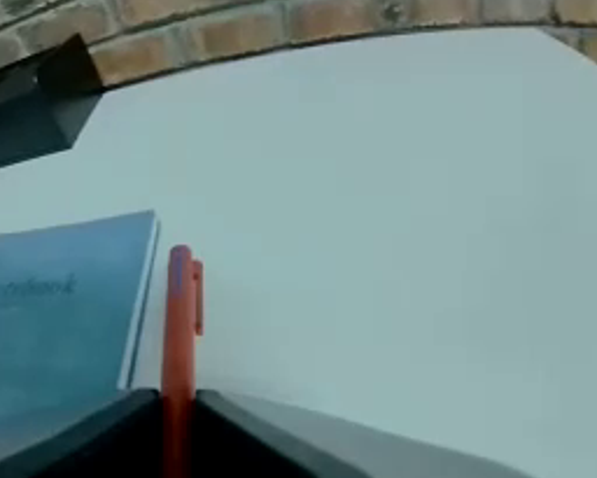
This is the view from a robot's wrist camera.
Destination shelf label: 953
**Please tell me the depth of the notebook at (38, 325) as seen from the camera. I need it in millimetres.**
Approximately 138 mm.

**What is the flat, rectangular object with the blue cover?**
A notebook.

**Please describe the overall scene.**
A pale, flat surface fills most of the view, with a brick surface along the top edge. A red pen is between the dark gripper fingers at the bottom, beside a blue notebook on the left. A dark, angular object is partly visible at the upper left.

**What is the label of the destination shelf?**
The destination shelf label is 953.

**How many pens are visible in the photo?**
There is one pen visible.

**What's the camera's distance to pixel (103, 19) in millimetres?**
About 313 mm from the camera.

